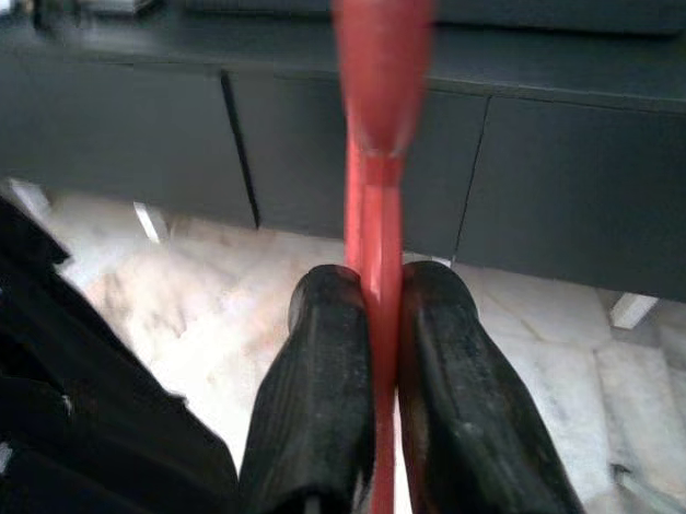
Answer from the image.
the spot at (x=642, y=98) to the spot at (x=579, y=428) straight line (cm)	59
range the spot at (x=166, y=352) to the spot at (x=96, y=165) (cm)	40
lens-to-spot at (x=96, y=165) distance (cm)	87
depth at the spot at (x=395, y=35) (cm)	7
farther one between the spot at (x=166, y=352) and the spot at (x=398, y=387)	spot at (x=166, y=352)
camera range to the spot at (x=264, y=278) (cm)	106
